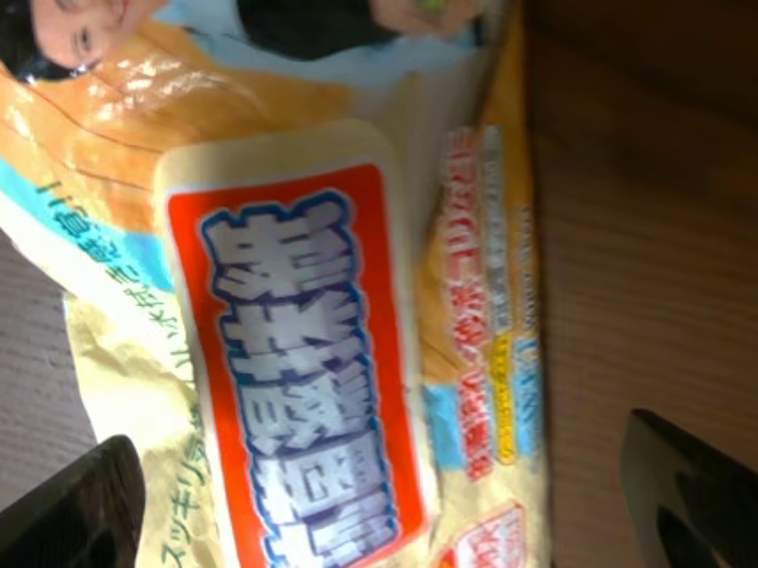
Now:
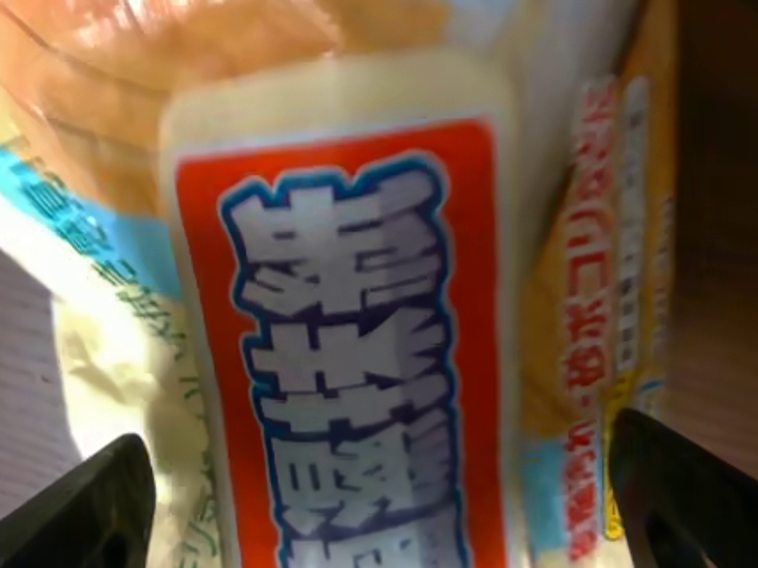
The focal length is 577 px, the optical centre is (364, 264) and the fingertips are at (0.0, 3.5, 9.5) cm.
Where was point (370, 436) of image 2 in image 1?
[310, 382]
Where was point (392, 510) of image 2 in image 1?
[329, 435]
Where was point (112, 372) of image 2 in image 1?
[115, 352]
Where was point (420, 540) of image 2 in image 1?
[351, 457]
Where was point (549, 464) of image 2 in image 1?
[448, 404]
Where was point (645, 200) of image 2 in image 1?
[505, 211]
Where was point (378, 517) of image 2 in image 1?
[319, 441]
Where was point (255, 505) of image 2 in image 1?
[230, 438]
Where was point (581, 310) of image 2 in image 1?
[463, 290]
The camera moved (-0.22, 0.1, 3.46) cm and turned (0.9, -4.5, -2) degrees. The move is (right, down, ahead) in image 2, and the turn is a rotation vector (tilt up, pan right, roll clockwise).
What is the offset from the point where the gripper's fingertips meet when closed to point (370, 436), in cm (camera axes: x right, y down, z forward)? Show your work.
Same point in image 1: (310, 382)
Lens distortion: small
Corrected for the turn = (310, 382) rotated by (-0.9, 4.5, 2) degrees = (351, 390)
Disparity in y = 390 − 436 = -46 px
Pixels from centre = 390 − 264 = 126 px
Depth = (focal length × move down − pixels from centre × move ahead) / disparity = (577 × 0.1 − 126 × 3.46) / (-46) = (57.7 − 435.96) / (-46) = -378.26 / (-46) = 8.2 cm
Right of the camera = (x − centre x) × depth / focal length = (370 − 364) × 8.2 / 577 = 0.1 cm
Down from the camera = (y − centre y) × depth / focal length = (436 − 264) × 8.2 / 577 = 2.4 cm
From the fingertips = (right, down, depth) − fingertips = (0.1, 2.4, 8.2) − (0.0, 3.5, 9.5) = (0.1, -1.1, -1.3) cm
Would closing now pinch that exact spot? maybe
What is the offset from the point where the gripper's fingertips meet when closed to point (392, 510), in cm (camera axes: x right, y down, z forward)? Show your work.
Same point in image 1: (329, 435)
Lens distortion: small
Corrected for the turn = (329, 435) rotated by (-0.9, 4.5, 2) degrees = (368, 444)
Disparity in y = 444 − 510 = -66 px
Pixels from centre = 444 − 264 = 180 px
Depth = (focal length × move down − pixels from centre × move ahead) / disparity = (577 × 0.1 − 180 × 3.46) / (-66) = (57.7 − 622.8) / (-66) = -565.1 / (-66) = 8.6 cm
Right of the camera = (x − centre x) × depth / focal length = (392 − 364) × 8.6 / 577 = 0.4 cm
Down from the camera = (y − centre y) × depth / focal length = (510 − 264) × 8.6 / 577 = 3.7 cm
From the fingertips = (right, down, depth) − fingertips = (0.4, 3.7, 8.6) − (0.0, 3.5, 9.5) = (0.4, 0.2, -0.9) cm
Would closing now pinch that exact spot? yes
